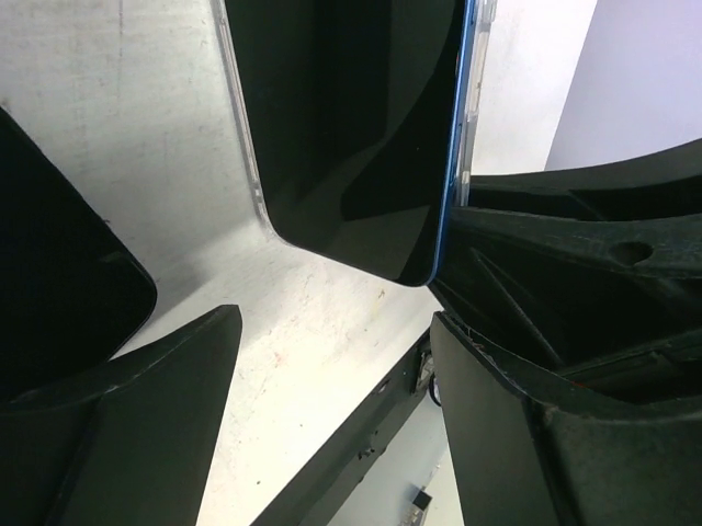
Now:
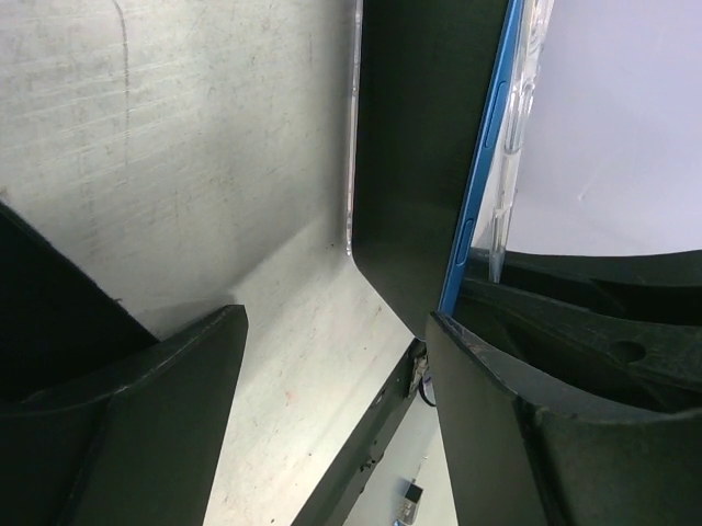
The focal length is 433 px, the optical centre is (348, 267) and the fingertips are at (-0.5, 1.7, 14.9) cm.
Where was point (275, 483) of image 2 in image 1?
[262, 445]
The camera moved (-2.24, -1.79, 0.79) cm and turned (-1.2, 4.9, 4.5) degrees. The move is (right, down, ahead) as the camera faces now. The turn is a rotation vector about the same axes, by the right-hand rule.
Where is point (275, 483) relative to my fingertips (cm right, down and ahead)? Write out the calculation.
Same point in image 1: (262, 445)
Lens distortion: small
Without the rotation = (262, 445) rotated by (1.2, -4.9, -4.5) degrees = (238, 446)
Disparity in x = 238 − 275 = -37 px
Pixels from centre = 238 − 348 = -110 px
Depth = (focal length × move right − pixels from centre × move ahead) / disparity = (433 × (-2.24) − (-110) × 0.79) / (-37) = (-969.92 − (-86.9)) / (-37) = -883.02 / (-37) = 23.9 cm
Right of the camera = (x − centre x) × depth / focal length = (275 − 348) × 23.9 / 433 = -4.0 cm
Down from the camera = (y − centre y) × depth / focal length = (483 − 267) × 23.9 / 433 = 11.9 cm
From the fingertips = (right, down, depth) − fingertips = (-4.0, 11.9, 23.9) − (-0.5, 1.7, 14.9) = (-3.5, 10.2, 9.0) cm
Between the fingers? no
